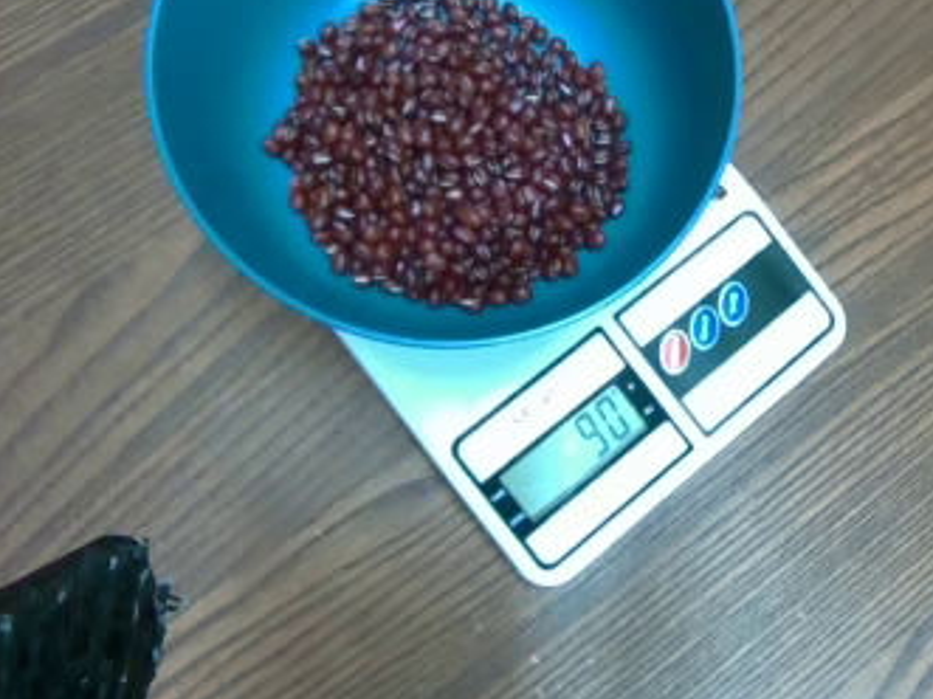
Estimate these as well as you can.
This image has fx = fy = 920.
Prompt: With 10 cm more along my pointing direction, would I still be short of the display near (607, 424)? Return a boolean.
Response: true

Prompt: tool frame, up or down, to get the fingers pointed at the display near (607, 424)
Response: down

